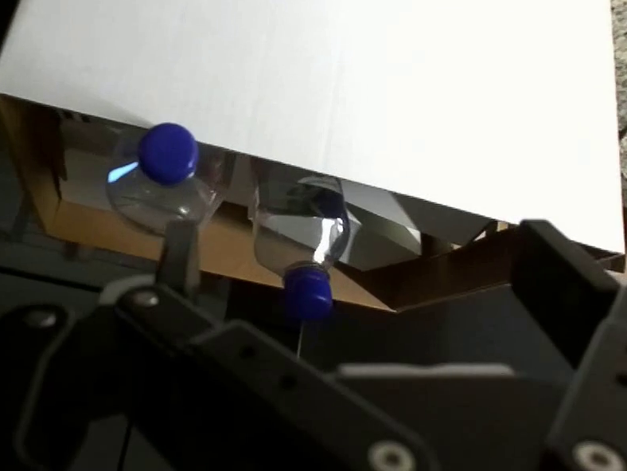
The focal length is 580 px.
Edge to edge, the blue cap at 167,149 spans 1 inch.
Looking through the camera, the bottle at 301,217 is about 16 inches away.
